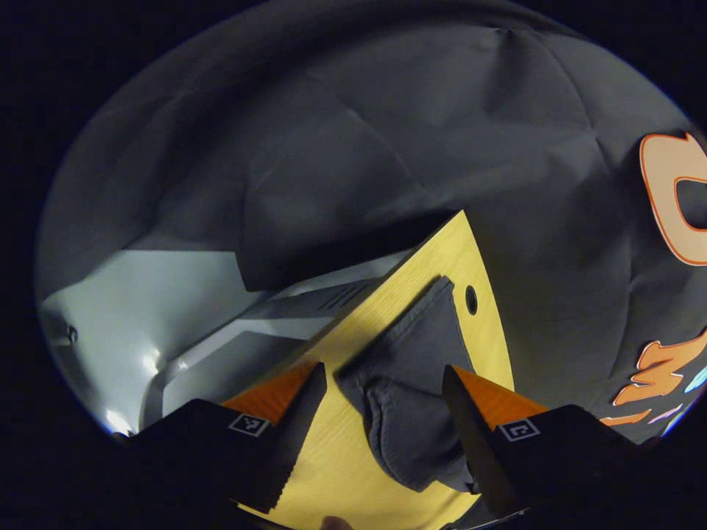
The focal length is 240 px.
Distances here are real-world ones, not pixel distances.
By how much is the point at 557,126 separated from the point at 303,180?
57.5 cm

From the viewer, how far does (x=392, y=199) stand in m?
0.576

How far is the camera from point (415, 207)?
1.901 feet

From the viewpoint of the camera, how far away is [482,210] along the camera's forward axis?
0.483 m

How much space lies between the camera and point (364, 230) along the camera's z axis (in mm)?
640

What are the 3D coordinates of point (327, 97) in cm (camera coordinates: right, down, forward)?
(-6.7, -36.8, 34.8)

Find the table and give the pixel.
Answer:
[337,456]

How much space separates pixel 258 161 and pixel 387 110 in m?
0.301

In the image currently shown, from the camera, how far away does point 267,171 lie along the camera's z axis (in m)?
0.479

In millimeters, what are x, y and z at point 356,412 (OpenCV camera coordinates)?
(-3, 162, 188)

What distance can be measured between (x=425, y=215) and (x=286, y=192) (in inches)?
14.15

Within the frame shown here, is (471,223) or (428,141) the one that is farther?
(471,223)

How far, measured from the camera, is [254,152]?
424 mm

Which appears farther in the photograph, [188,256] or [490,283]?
[188,256]

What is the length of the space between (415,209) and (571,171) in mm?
406

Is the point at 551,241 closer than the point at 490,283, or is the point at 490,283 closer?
the point at 551,241

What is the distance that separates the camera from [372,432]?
0.592 feet

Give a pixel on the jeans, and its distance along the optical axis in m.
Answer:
[409, 375], 0.241 m

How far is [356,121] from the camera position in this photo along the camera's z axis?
0.418 metres
